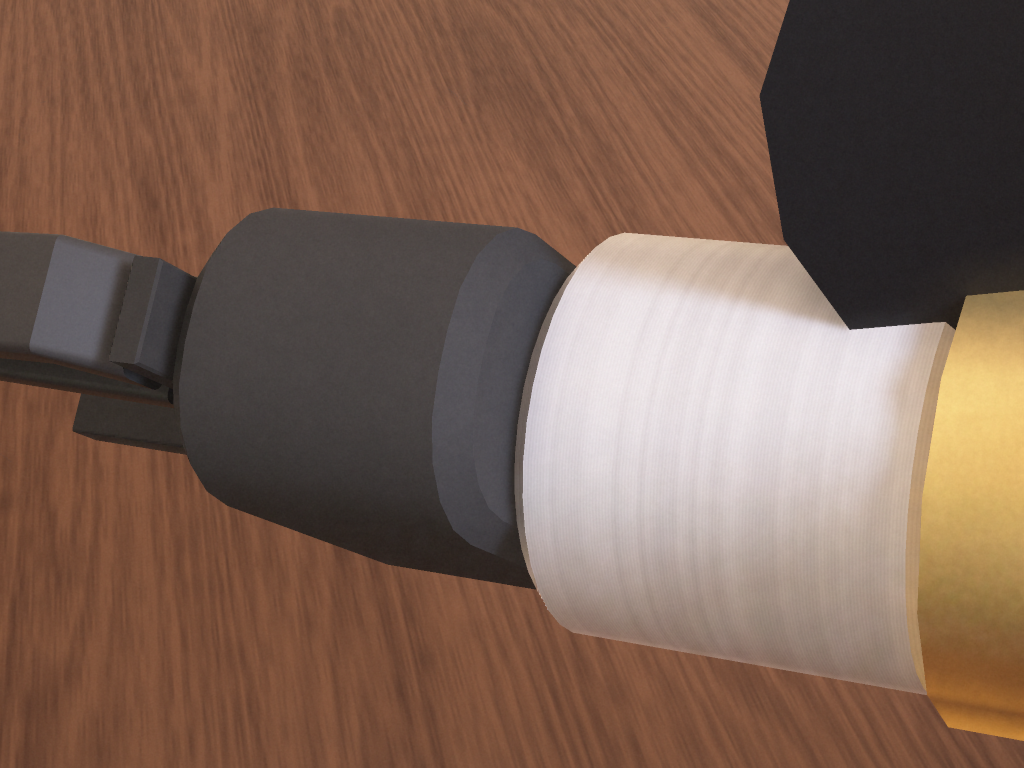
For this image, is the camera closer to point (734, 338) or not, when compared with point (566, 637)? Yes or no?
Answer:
yes
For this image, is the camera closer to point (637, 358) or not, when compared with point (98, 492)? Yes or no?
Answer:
yes
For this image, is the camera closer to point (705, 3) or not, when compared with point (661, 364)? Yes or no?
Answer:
no
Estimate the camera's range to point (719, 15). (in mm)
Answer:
about 1218 millimeters
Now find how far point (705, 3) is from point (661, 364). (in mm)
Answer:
about 953 millimeters
